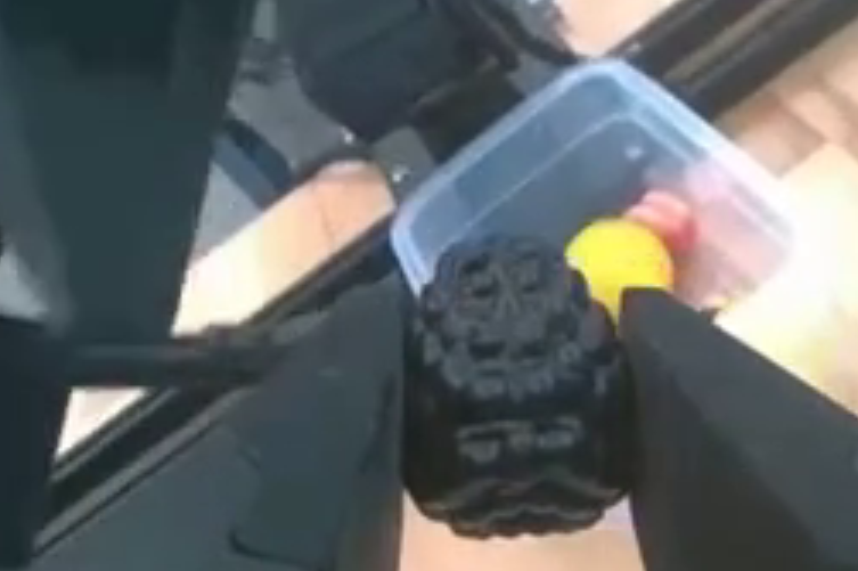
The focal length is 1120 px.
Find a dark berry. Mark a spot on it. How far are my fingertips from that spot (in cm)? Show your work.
Where the fingertips would meet: at (538, 346), depth ~ 10.9 cm
Dark berry: at (511, 384), depth ~ 9.1 cm
Forward = object depth - fingertip depth = 9.1 - 10.9 = -1.8 cm
Right of the fingertips ~ -0.4 cm
Down from the fingertips ~ 0.0 cm
Straight-line distance = sqrt(forward**2 + right**2 + down**2) = sqrt((-1.8)**2 + (-0.4)**2 + 0.0**2) = 1.8 cm
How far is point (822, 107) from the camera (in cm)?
49.7
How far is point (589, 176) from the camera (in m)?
0.497
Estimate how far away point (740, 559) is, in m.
0.076
